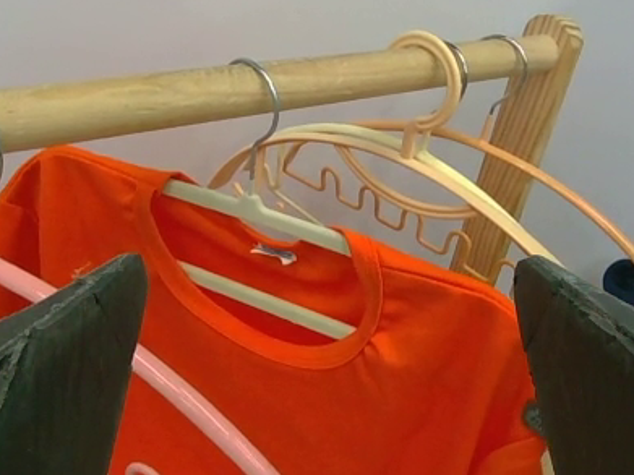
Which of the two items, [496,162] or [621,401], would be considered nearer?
[621,401]

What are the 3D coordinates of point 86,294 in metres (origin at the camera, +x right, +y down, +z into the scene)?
(-0.043, 0.010, 0.120)

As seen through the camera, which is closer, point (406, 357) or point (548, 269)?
point (548, 269)

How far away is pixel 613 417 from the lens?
0.326 ft

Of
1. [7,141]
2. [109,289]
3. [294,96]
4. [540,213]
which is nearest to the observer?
[109,289]

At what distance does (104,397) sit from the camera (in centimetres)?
12.7

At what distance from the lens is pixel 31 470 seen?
9.8 cm

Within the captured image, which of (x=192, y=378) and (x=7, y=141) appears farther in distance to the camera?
(x=192, y=378)

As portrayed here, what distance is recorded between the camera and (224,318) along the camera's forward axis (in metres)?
0.420

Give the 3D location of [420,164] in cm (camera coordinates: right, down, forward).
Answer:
(7.2, -5.1, 43.5)

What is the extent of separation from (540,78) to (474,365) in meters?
0.262

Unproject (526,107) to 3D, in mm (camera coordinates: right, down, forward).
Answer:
(169, -105, 502)

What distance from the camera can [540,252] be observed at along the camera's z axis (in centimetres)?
38.9

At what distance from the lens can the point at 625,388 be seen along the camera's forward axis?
95 mm

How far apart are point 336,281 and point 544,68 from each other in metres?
0.238

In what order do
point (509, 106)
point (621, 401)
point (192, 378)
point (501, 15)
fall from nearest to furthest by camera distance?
point (621, 401) < point (192, 378) < point (509, 106) < point (501, 15)

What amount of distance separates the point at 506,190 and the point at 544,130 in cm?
6.6

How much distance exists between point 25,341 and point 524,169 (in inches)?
16.49

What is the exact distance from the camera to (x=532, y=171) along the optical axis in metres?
0.458

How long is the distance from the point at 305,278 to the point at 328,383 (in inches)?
2.53

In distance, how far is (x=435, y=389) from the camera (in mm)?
347

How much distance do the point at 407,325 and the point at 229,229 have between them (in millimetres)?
127

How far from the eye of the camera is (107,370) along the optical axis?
0.128 meters
